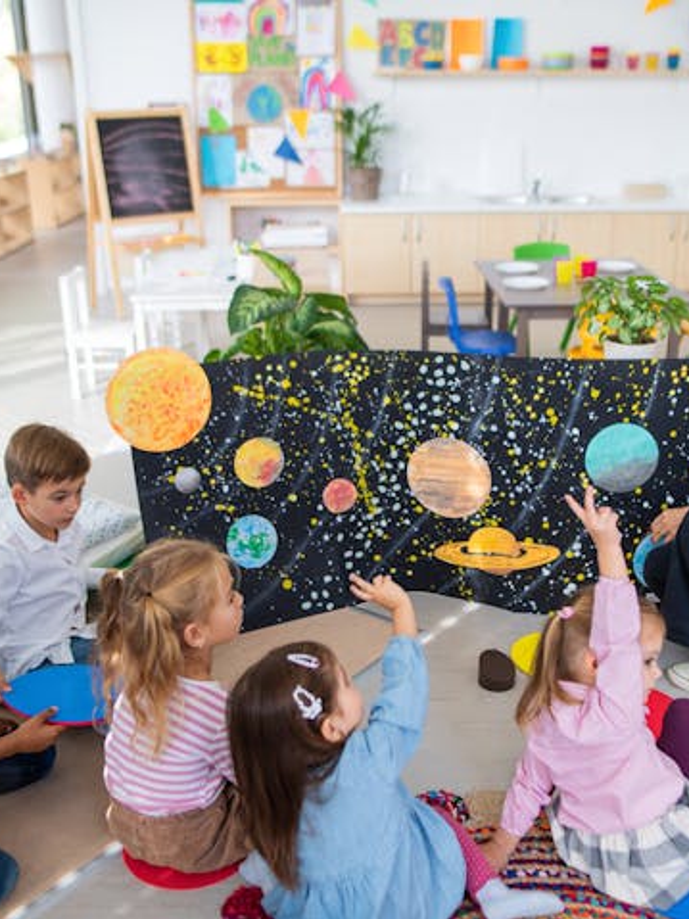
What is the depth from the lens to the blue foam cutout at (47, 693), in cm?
262.7
